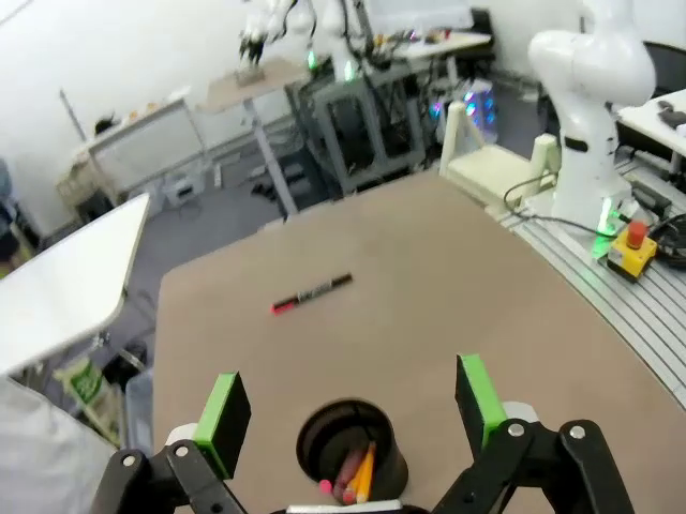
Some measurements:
The point at 240,211 or the point at 378,374, farther from camera? Use a full sentence. Of the pair the point at 240,211 and the point at 378,374, the one farther out is the point at 240,211.
how far is it the point at 63,99 to the point at 378,374
Use a full sentence. Going straight from the point at 63,99 to the point at 378,374 covers 3.80m.
The point at 531,202 — depth? Use a full sentence. In this image, the depth of the point at 531,202 is roughly 0.83m.
Which sits in front relative to the camera, the point at 304,137 or the point at 227,29? Use a full sentence. Of the two, the point at 304,137 and the point at 227,29, the one nearest the camera is the point at 304,137.
From where this photo was taken, how far away is the point at 51,322? Use a full sentence. Looking through the camera, the point at 51,322 is about 0.72m away.
Say the depth of the point at 63,99. Use a full sentence. The depth of the point at 63,99 is 2.66m.
